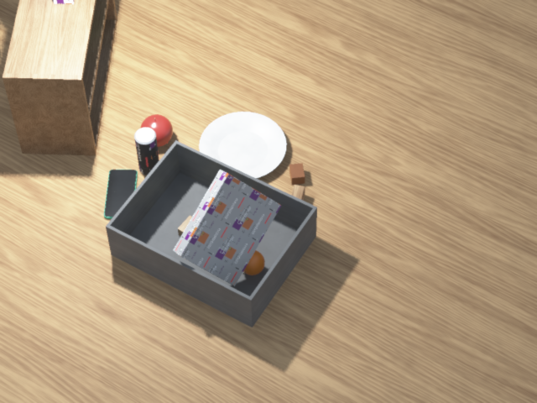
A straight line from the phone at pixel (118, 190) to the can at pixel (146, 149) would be thirteen centimetres long.
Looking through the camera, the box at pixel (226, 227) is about three hundred two centimetres away.
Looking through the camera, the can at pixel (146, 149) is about three hundred twenty-three centimetres away.
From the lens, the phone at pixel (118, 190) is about three hundred twenty-eight centimetres away.
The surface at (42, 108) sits three hundred twenty-one centimetres from the camera.
